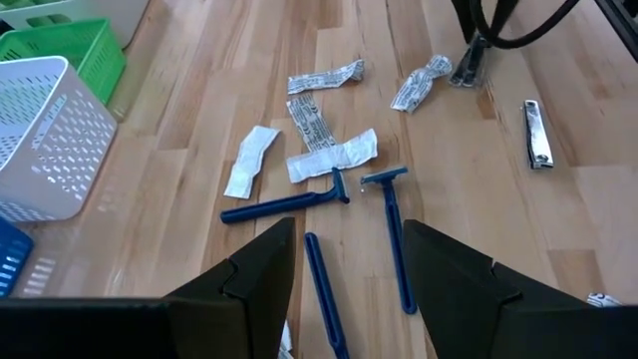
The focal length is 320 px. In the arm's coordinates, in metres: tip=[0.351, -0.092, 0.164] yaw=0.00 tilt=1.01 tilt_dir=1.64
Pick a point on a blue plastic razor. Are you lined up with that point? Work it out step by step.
Blue plastic razor: pixel (311, 242)
Where the gripper would land if it went straight down: (357, 337)
Offset right in the picture ≈ -0.033 m
Offset up in the picture ≈ 0.068 m
Picture right, in the arm's axes = (cos(yaw), sin(yaw)) = (cos(0.00), sin(0.00)) = (1.000, 0.000)
Picture up, in the arm's axes = (-sin(yaw), cos(yaw)) = (0.000, 1.000)
Move = offset right × picture right + offset up × picture up = -0.033 × (1.000, 0.000) + 0.068 × (0.000, 1.000) = (-0.033, 0.068) m
Goal = tip + move = (0.351, -0.092) + (-0.033, 0.068) = (0.318, -0.024) m
Length of the move = √((-0.033)² + 0.068²) = 0.076 m
Lined up (within 0.02 m)? 0.076 ≥ 0.02, so no
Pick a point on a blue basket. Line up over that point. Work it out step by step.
Blue basket: pixel (16, 243)
Where the gripper would land if it went straight down: (357, 337)
Offset right in the picture ≈ -0.303 m
Offset up in the picture ≈ 0.080 m
Picture right, in the arm's axes = (cos(yaw), sin(yaw)) = (cos(0.00), sin(0.00)) = (1.000, 0.000)
Picture up, in the arm's axes = (-sin(yaw), cos(yaw)) = (0.000, 1.000)
Move = offset right × picture right + offset up × picture up = -0.303 × (1.000, 0.000) + 0.080 × (0.000, 1.000) = (-0.303, 0.080) m
Goal = tip + move = (0.351, -0.092) + (-0.303, 0.080) = (0.048, -0.012) m
Length of the move = √((-0.303)² + 0.080²) = 0.313 m
Lined up to begin with (within 0.02 m)? 0.313 ≥ 0.02, so no
